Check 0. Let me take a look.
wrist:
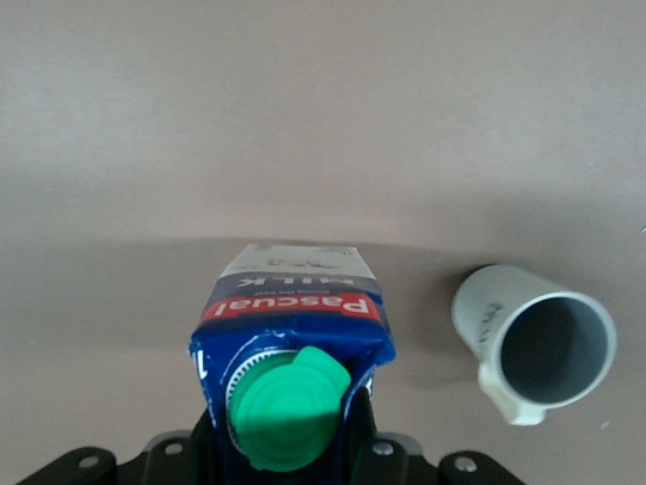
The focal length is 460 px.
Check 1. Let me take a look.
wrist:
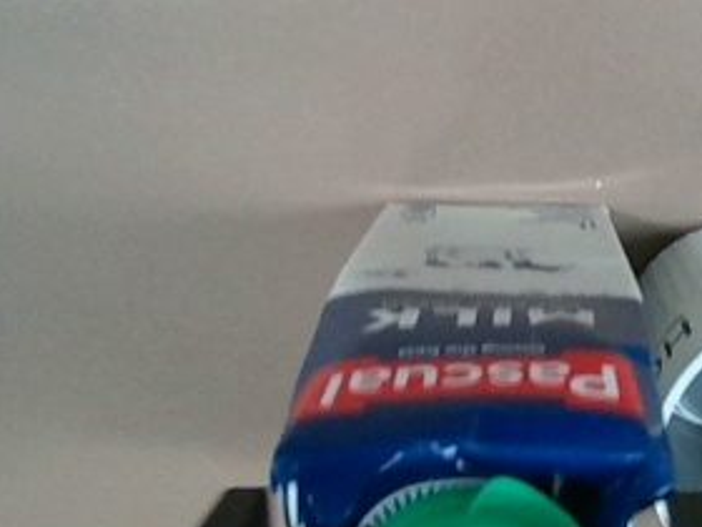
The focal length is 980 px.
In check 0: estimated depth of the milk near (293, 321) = 13.0 cm
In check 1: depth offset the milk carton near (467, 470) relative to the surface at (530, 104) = -16.0 cm
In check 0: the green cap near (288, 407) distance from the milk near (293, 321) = 2.3 cm
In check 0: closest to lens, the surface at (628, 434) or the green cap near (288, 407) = the green cap near (288, 407)
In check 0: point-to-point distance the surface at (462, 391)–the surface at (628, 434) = 16.8 cm
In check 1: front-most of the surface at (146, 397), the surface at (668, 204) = the surface at (668, 204)
